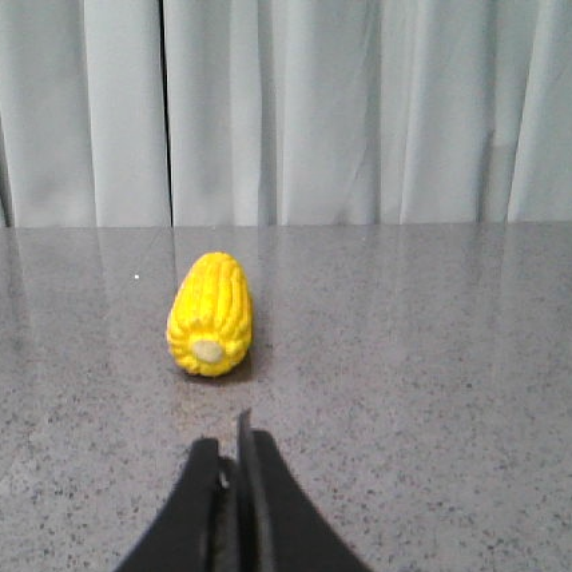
- Under 60 centimetres from my fingertips to the corn? (Y/N)
- Y
